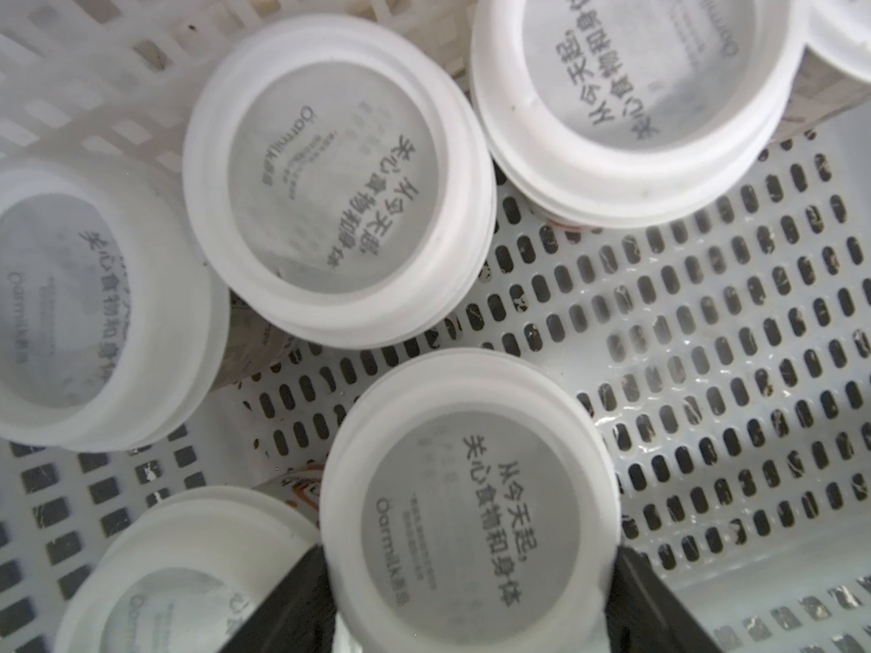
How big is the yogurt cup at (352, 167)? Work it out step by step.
True size ≈ 6.3 cm
Opposite edges: (244, 298), (437, 65)
Apparent size = sqrt((437 - 244)^2 + (298 - 65)^2) = 303 px
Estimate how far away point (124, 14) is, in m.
0.094
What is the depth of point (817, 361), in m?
0.161
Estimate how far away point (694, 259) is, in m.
0.162
